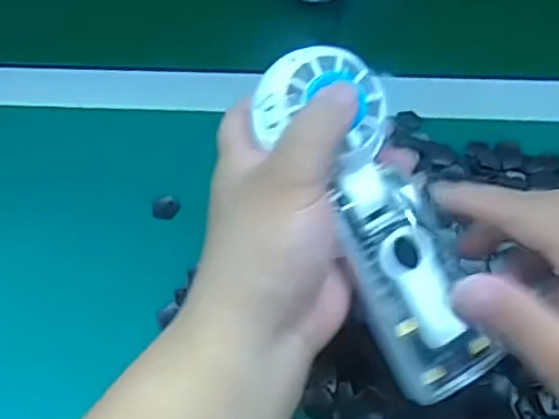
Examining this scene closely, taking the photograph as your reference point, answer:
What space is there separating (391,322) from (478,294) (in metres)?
0.06

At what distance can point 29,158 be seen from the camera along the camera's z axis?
0.59m

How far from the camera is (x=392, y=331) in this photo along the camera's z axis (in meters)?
0.32

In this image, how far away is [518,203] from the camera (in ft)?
0.96

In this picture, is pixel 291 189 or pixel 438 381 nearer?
pixel 291 189

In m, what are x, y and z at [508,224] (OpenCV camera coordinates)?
(0.099, 0.007, 0.288)

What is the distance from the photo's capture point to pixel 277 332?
27.5 centimetres

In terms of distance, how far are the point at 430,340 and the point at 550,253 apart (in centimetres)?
6.8

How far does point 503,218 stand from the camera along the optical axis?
29.0 cm

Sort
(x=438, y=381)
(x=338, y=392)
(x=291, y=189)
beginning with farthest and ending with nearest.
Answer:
(x=338, y=392), (x=438, y=381), (x=291, y=189)

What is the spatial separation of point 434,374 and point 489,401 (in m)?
0.08

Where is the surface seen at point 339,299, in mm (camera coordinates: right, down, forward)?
(29, 43, 314)

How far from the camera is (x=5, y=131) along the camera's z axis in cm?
58.6

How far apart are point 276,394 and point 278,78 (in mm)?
141

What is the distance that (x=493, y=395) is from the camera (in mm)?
374

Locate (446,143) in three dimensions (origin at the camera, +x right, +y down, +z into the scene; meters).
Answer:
(0.121, -0.048, 0.482)

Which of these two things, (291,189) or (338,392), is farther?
(338,392)

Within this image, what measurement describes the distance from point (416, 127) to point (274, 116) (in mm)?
214

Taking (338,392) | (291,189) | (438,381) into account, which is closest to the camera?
(291,189)

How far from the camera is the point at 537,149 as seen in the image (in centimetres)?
47.6

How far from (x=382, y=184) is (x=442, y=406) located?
5.43 inches

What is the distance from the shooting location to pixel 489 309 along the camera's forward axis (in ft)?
0.86
